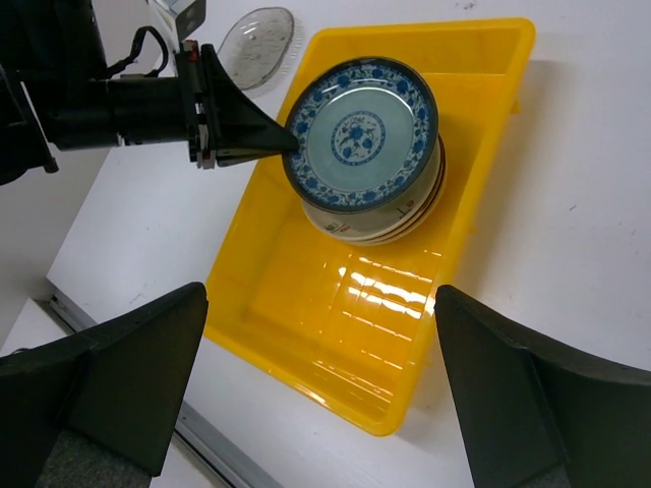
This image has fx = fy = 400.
<question>In the picture, do the jaws of the gripper sit to the left or to the right of the blue-patterned plate at pixel x=364, y=121?</question>
<answer>Left.</answer>
<question>Estimate from the photo: is the yellow plastic bin at pixel x=331, y=315 within 38 cm of the gripper's fingertips in a straight line? True or false?</question>
<answer>True.</answer>
<question>Vertically in the frame, which direction is the blue-patterned plate at pixel x=364, y=121 from the yellow plastic bin at pixel x=331, y=315: down or up?</question>
<answer>Up.</answer>
<question>Does a forward move of 20 cm leave the gripper's fingertips short of the blue-patterned plate at pixel x=364, y=121? True or false?</question>
<answer>True.</answer>
